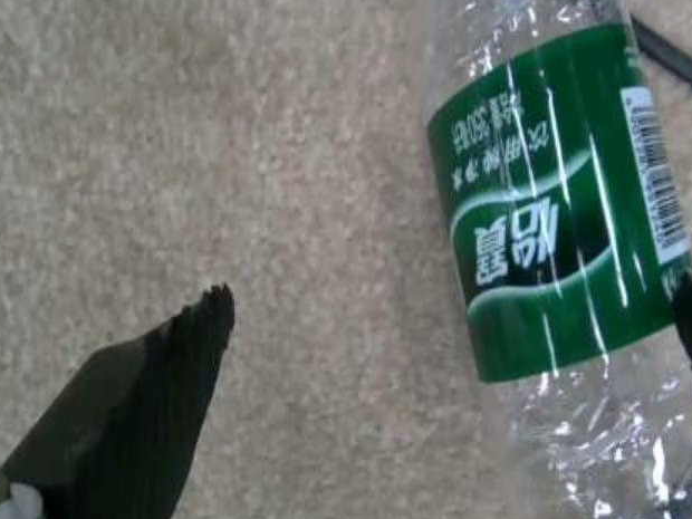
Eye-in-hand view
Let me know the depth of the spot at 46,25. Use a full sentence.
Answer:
In this image, the depth of the spot at 46,25 is roughly 7 inches.
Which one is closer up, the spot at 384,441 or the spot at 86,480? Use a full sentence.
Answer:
Between the spot at 384,441 and the spot at 86,480, the lens is nearest to the spot at 86,480.
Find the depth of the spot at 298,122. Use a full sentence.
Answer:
The distance between the lens and the spot at 298,122 is 7 inches.
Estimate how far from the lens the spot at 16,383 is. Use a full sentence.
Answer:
The range from the camera to the spot at 16,383 is 6 inches.
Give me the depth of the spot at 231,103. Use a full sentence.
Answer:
The camera sees the spot at 231,103 at a depth of 7 inches.
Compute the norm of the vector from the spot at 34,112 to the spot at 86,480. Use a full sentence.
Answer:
As the crow flies, the spot at 34,112 to the spot at 86,480 is 5 inches.
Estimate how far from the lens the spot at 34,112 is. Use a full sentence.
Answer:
The spot at 34,112 lies at roughly 7 inches from the camera.
